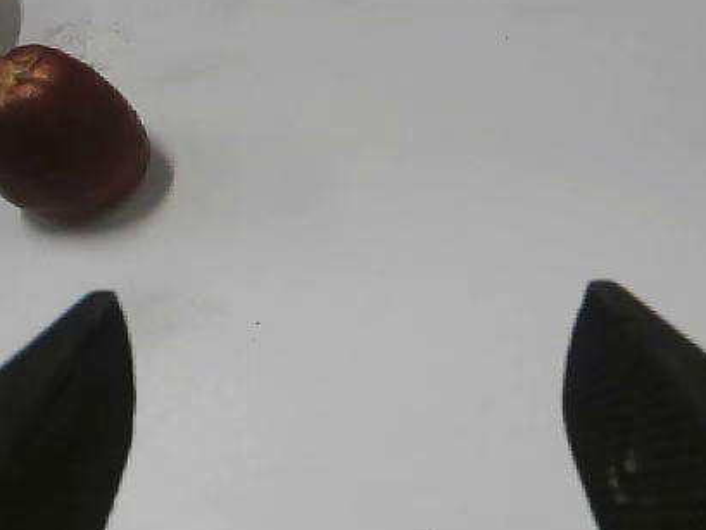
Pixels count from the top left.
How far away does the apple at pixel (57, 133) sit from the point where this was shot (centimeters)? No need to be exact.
I'd estimate 36cm.
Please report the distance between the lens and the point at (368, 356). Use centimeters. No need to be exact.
36cm from the camera.
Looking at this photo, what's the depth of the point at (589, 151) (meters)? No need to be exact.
Approximately 0.40m.
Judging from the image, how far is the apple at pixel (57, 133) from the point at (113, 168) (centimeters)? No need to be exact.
I'd say 3cm.
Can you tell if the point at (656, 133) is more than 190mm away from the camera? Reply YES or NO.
YES
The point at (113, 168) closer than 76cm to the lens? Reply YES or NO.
YES
